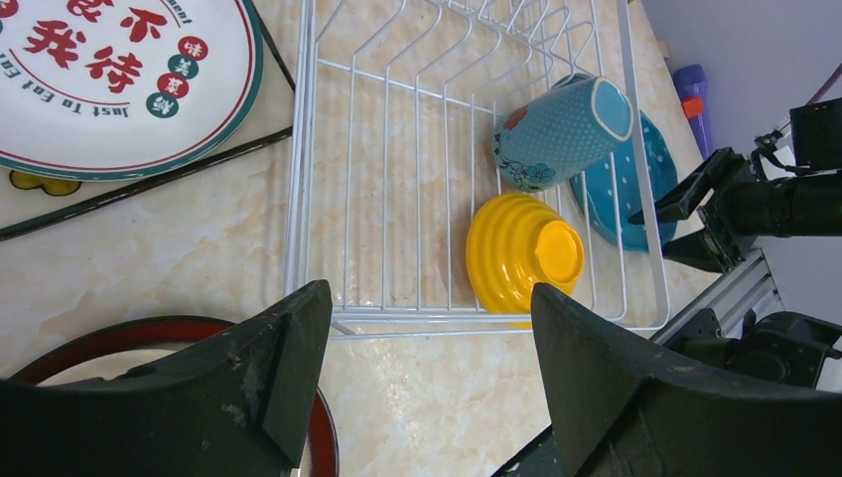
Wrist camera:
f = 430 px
the blue-grey ceramic mug near <559, 133> len	0.120 metres
the blue-grey ceramic mug near <559, 133> width (real)	0.073 metres
straight-line distance the yellow bowl near <524, 248> to the blue-grey ceramic mug near <559, 133>	0.098 metres
the yellow bowl near <524, 248> width (real)	0.102 metres
